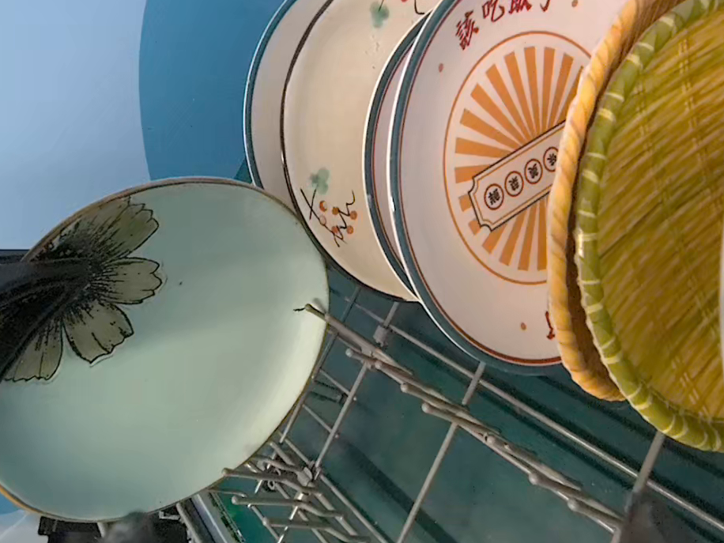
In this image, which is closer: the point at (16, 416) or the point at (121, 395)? the point at (16, 416)
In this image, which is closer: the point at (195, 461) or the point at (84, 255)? the point at (84, 255)
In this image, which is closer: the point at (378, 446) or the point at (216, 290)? the point at (216, 290)
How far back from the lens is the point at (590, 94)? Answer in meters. 0.177 meters
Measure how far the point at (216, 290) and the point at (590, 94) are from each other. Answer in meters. 0.222 meters
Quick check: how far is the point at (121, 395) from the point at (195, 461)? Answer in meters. 0.063 meters
